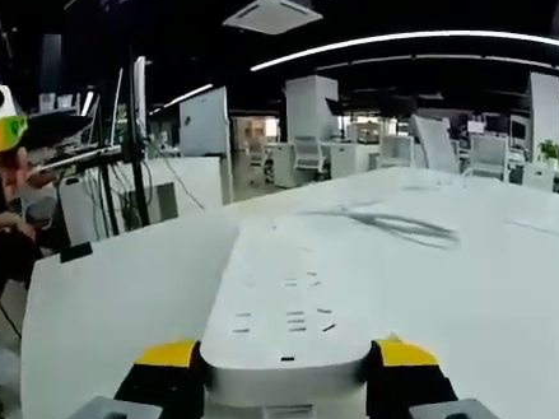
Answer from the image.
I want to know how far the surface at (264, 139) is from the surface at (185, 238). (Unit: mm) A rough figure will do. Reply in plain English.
Straight-line distance, the surface at (264, 139) to the surface at (185, 238): 5040 mm.

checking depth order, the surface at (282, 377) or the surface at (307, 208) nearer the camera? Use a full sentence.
The surface at (282, 377) and the surface at (307, 208) differ in depth, and the closer of them is the surface at (282, 377).

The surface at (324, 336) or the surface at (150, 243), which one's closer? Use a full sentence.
From the camera's viewpoint, the closer of the surface at (150, 243) and the surface at (324, 336) is the surface at (324, 336).

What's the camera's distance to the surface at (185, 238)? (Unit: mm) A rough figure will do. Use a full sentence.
Along the camera's viewing axis, the surface at (185, 238) is 326 mm out.

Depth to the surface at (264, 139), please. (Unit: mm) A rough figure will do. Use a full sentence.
Measured from the camera, the surface at (264, 139) is 5159 mm away.

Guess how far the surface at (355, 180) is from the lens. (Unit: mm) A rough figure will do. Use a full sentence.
Relative to the camera, the surface at (355, 180) sits at a depth of 694 mm.

